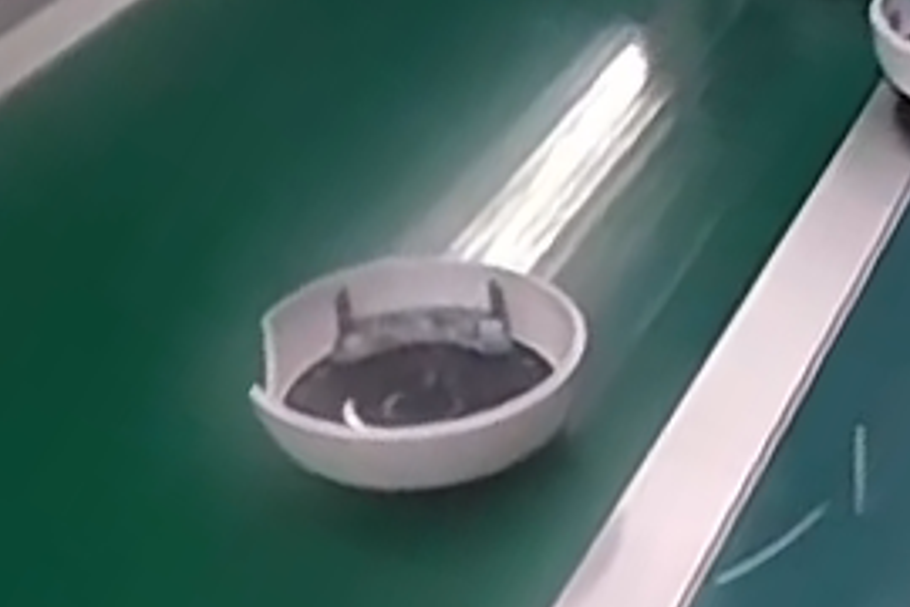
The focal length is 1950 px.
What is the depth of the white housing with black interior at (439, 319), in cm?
70.4
